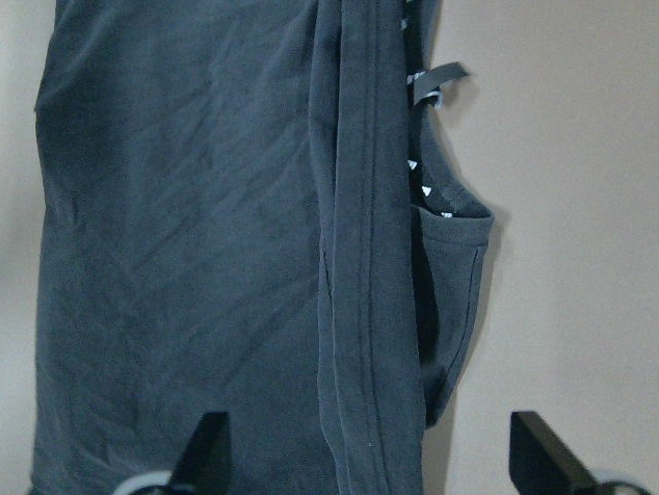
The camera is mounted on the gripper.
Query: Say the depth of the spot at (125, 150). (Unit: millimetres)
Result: 427
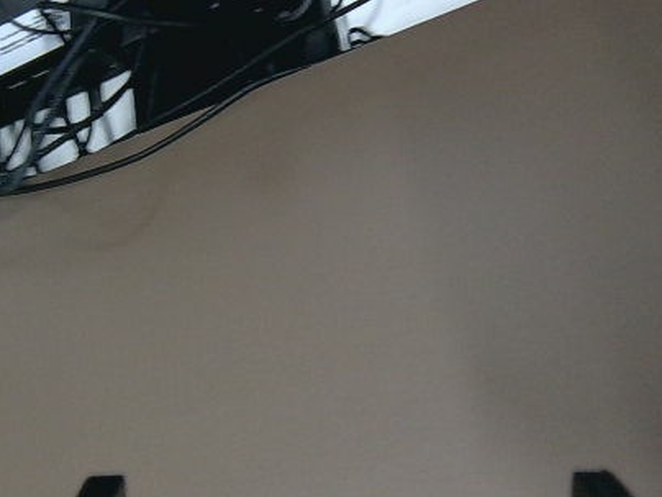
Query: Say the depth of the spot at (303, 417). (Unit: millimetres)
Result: 425
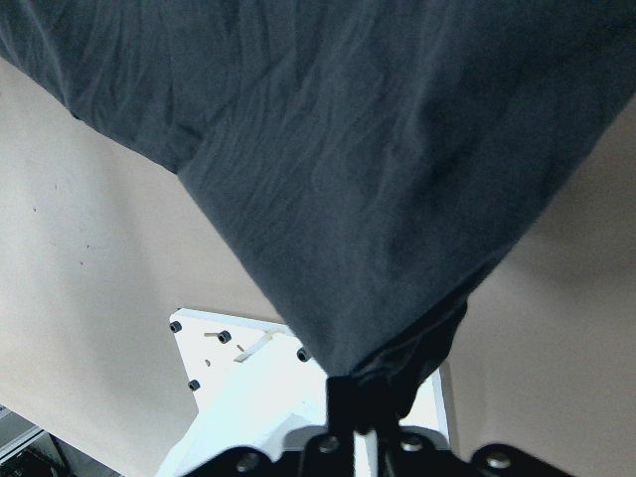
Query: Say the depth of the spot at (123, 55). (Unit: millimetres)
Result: 272
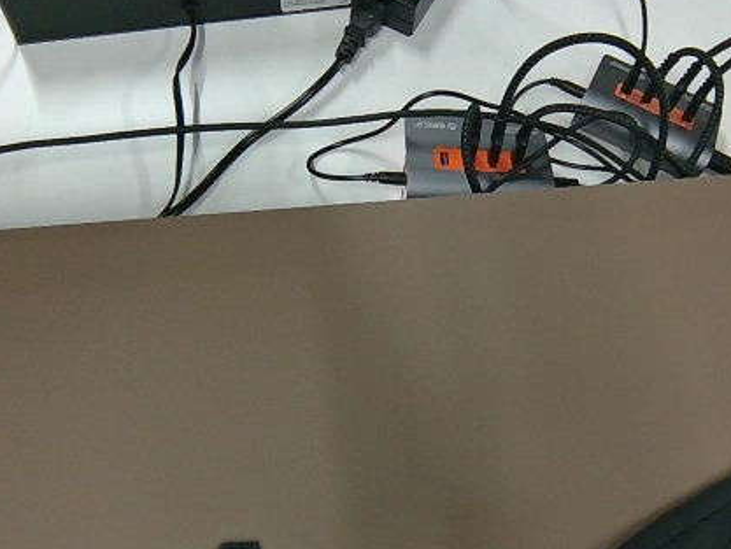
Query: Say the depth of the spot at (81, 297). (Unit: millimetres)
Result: 409
